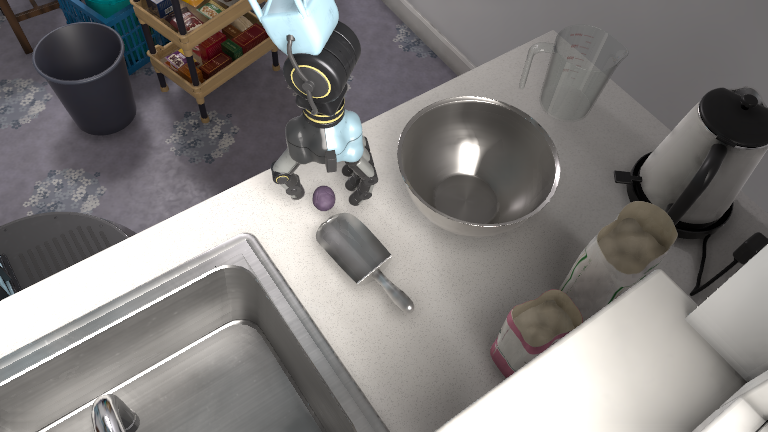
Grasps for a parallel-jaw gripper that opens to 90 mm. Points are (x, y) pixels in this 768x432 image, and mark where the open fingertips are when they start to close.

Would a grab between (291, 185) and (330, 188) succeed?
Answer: No

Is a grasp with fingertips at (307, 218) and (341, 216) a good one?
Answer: No

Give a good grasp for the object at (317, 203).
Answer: [[307, 202], [341, 201]]

